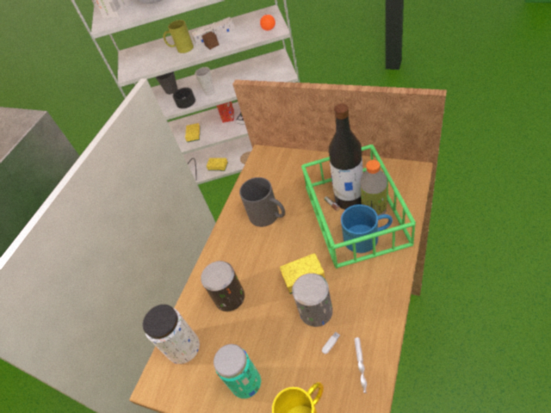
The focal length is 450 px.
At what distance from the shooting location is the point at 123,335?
4.610ft

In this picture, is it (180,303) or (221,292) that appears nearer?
(221,292)

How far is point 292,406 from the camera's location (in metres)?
0.871

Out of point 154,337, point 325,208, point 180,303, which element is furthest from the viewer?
point 325,208

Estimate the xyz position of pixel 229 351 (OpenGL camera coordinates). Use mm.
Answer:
(-85, -268, -838)

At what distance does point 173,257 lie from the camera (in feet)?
5.291

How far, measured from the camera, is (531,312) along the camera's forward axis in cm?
165.5

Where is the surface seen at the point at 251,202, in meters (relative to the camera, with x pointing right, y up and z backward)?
(-0.058, 0.009, -1.100)

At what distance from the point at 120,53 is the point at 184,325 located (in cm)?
152.4

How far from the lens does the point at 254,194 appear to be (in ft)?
3.904

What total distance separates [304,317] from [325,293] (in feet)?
0.297

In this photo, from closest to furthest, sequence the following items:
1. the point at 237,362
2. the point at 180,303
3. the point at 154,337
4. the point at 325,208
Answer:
the point at 237,362
the point at 154,337
the point at 180,303
the point at 325,208

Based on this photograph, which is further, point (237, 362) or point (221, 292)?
point (221, 292)

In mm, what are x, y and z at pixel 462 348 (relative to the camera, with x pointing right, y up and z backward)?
(671, -507, -1622)

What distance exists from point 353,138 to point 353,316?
390 millimetres

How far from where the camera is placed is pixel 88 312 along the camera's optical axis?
124.3 centimetres

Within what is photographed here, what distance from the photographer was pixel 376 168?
101.5cm

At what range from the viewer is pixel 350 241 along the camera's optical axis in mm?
990

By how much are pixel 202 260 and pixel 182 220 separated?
51.7 centimetres

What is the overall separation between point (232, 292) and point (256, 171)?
43.3cm

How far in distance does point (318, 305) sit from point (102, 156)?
71.0cm

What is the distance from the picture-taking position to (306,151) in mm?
1319

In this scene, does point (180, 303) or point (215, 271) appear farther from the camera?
point (180, 303)
